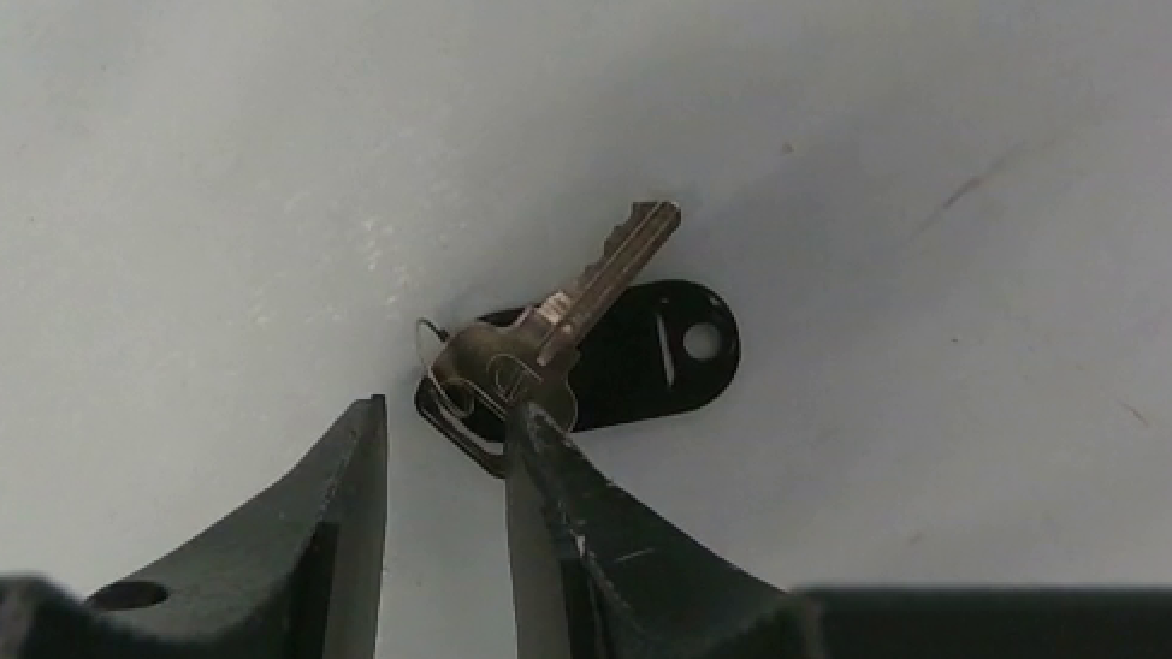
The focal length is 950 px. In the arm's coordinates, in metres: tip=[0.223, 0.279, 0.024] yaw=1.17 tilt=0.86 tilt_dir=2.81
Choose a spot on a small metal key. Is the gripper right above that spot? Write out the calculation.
Small metal key: pixel (492, 366)
Where the gripper would land: (449, 412)
Error right in the picture ≈ 0.008 m
Error up in the picture ≈ 0.008 m
Picture right, in the arm's axes = (cos(yaw), sin(yaw)) = (cos(1.17), sin(1.17)) = (0.390, 0.921)
Picture up, in the arm's axes = (-sin(yaw), cos(yaw)) = (-0.921, 0.390)
Move = error right × picture right + error up × picture up = 0.008 × (0.390, 0.921) + 0.008 × (-0.921, 0.390) = (-0.004, 0.010) m
Target = tip + move = (0.223, 0.279) + (-0.004, 0.010) = (0.219, 0.289) m
Length of the move = √((-0.004)² + 0.010²) = 0.011 m
Lined up (within 0.02 m)? 0.011 < 0.02, so yes
